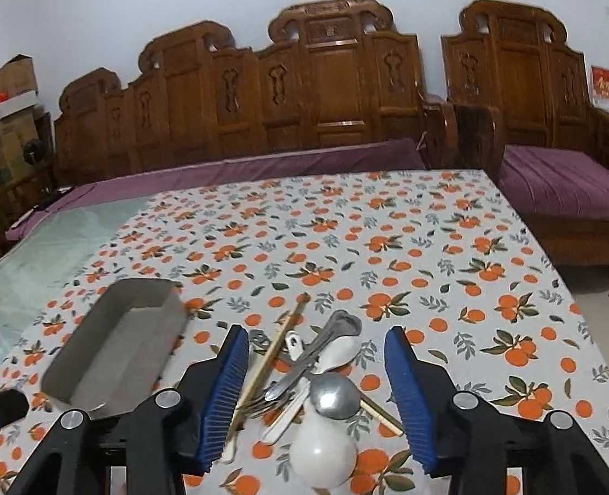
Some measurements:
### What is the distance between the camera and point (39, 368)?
36.1 centimetres.

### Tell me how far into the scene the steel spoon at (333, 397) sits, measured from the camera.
28.6 centimetres.

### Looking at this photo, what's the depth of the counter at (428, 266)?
44.4 centimetres.

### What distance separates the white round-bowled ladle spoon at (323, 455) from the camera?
23.5 centimetres.

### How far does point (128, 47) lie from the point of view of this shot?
137.6 centimetres.

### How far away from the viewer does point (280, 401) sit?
30.4 centimetres.

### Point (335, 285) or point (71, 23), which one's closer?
Point (335, 285).

